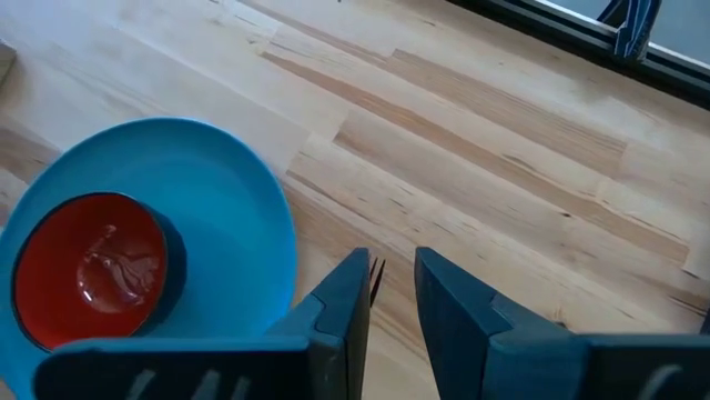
On which side of the plate at <171, 161> does the gripper appear in the picture, right or left? Answer: right
Considering only horizontal position, should the bowl at <100, 277> be moved right or left to be centred in the frame? Answer: right
Direction in the image for moving the plate at <171, 161> to the bowl at <100, 277>? Answer up or down. Answer: down
